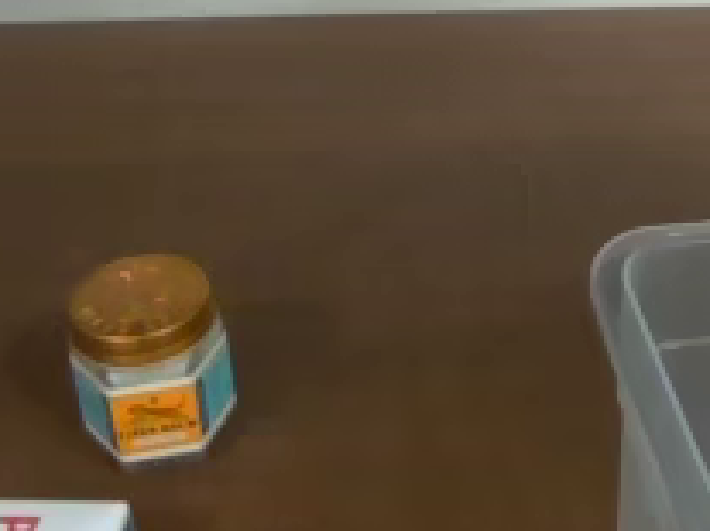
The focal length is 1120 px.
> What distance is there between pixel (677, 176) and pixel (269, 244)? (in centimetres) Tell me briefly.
roughly 17 cm
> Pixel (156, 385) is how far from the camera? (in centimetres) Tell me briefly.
Approximately 33 cm.
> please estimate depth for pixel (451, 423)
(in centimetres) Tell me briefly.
I'd say 35 cm.
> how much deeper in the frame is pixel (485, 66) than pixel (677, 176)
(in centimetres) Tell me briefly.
My estimate is 9 cm.
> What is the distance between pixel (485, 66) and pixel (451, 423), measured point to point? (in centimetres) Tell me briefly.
That's roughly 25 cm.
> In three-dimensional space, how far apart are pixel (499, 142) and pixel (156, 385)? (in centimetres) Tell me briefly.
approx 22 cm
